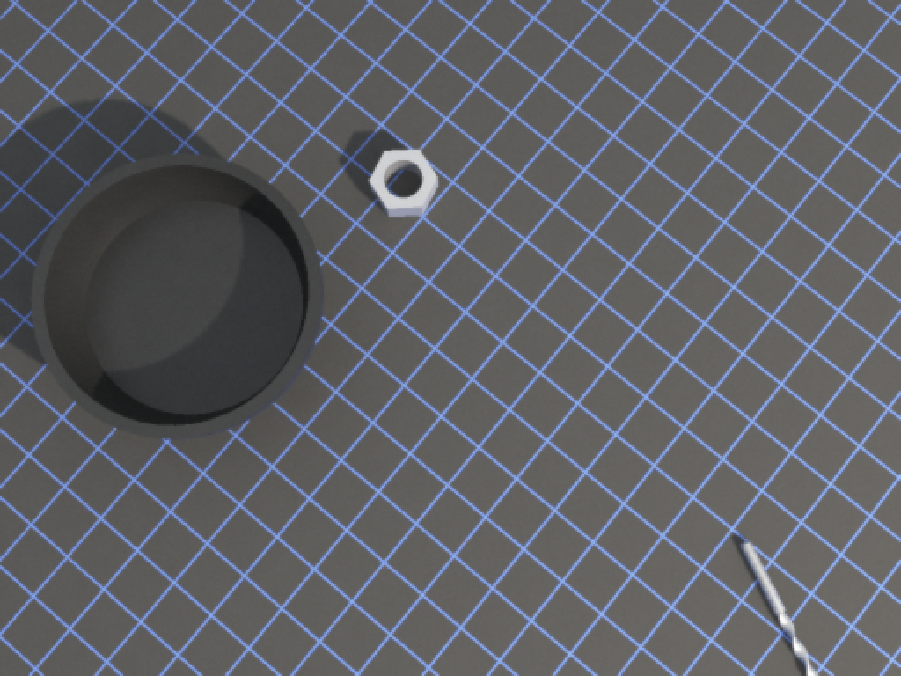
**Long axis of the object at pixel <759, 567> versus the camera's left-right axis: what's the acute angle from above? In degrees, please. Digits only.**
65

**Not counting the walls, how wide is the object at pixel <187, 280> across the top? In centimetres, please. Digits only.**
8.0

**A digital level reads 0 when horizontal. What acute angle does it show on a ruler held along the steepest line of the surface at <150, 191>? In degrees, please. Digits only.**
75

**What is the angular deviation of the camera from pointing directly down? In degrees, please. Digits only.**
9

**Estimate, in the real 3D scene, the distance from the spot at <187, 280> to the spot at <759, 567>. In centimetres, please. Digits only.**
20.2

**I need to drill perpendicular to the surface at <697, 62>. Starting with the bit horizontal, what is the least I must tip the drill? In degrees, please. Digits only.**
90

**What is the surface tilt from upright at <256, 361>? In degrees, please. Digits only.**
90

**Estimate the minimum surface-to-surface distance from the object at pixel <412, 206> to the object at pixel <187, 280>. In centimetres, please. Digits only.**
2.7

